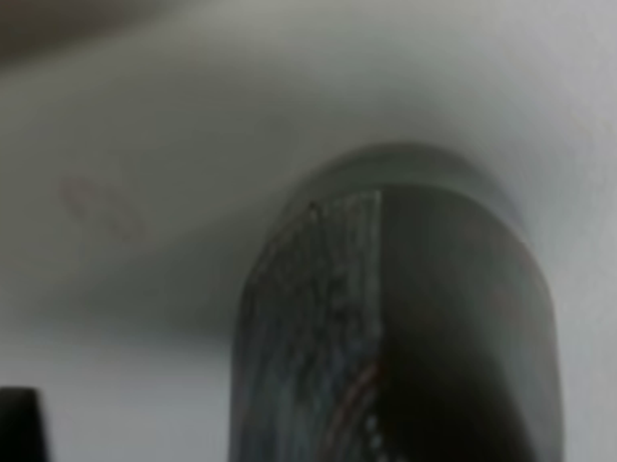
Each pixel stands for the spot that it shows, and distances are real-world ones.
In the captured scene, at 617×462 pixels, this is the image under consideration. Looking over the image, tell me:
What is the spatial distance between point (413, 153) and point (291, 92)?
0.02 meters

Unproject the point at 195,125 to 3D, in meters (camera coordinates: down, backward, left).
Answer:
(-0.019, -0.174, 0.020)

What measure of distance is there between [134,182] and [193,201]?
0.45 inches

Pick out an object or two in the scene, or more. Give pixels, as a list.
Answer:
- tube (392, 379)

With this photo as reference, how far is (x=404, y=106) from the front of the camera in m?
0.17

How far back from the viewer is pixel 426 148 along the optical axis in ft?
0.56

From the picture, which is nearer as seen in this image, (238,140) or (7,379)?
(238,140)

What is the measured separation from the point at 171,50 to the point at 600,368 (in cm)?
9.7

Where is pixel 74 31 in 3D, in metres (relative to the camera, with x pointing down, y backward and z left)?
(-0.035, -0.171, 0.041)

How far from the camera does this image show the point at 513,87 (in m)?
0.17

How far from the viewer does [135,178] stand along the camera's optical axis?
17.9 centimetres

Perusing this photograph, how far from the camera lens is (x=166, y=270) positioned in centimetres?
18.4

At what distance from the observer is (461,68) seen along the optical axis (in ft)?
0.54

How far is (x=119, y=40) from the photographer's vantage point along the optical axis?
171mm

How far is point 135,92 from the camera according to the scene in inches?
6.83

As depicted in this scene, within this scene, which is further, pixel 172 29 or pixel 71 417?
pixel 71 417
